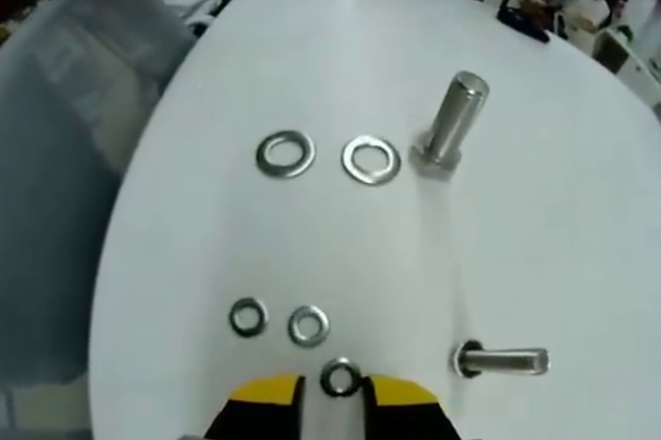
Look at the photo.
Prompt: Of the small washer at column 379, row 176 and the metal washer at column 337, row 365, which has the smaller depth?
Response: The metal washer

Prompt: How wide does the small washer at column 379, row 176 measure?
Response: Around 3.4 cm

